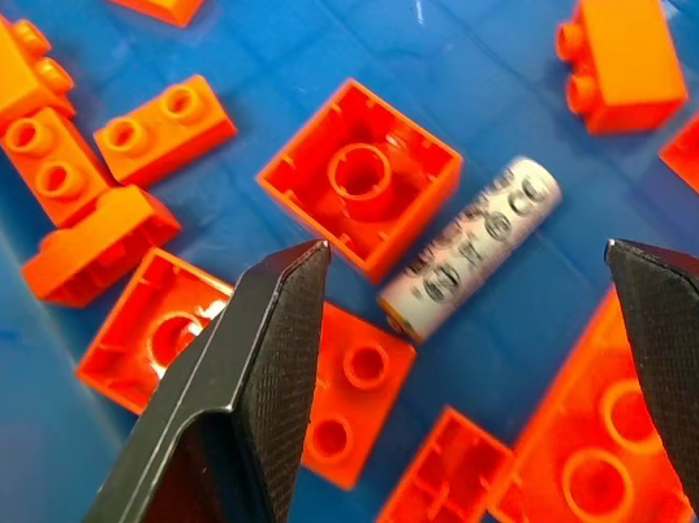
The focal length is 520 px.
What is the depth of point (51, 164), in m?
0.137
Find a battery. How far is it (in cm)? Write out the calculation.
Position in the image: (418, 301)
Opposite edges: (392, 326), (548, 172)
Apparent size = sqrt((548 - 392)^2 + (326 - 172)^2) = 219 px
Actual size ≈ 5.5 cm
Distance from the camera = focal length * actual size / apparent size = 520 * 5.5 / 219 = 13.1 cm
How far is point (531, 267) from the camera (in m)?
0.137
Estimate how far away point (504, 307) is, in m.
0.134
